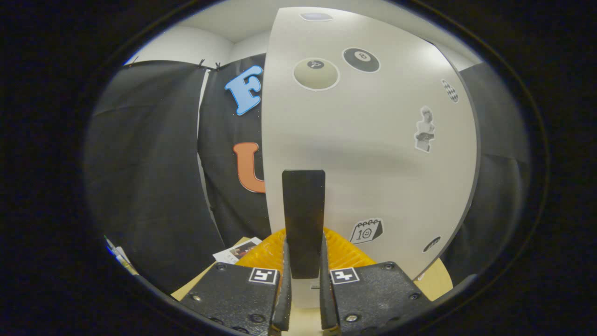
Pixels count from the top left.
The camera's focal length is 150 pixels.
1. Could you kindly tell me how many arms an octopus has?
Eight arms
2. distance camera the surface at (370, 175)
A rough figure will do.
roughly 150 millimetres
3. Of the calendar sticker seen at (367, 231) and the surface at (335, 126), which sits deeper in the scene?
the calendar sticker seen at (367, 231)
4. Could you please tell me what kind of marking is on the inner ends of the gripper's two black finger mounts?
Black-and-white square tags
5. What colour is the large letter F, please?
Blue
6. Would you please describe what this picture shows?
A fisheye view from above a black gripper shows a large pale panel with several stickers on it, with black curtains and big colourful letters behind.
